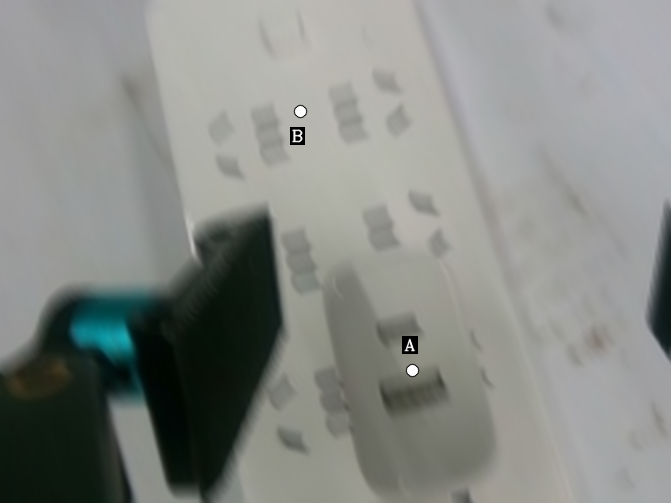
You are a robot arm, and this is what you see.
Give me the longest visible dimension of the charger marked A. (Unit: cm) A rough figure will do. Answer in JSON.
{"result_cm": 7}
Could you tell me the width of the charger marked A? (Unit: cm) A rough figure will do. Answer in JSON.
{"result_cm": 4}
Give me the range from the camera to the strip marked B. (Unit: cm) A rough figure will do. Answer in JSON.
{"result_cm": 18}
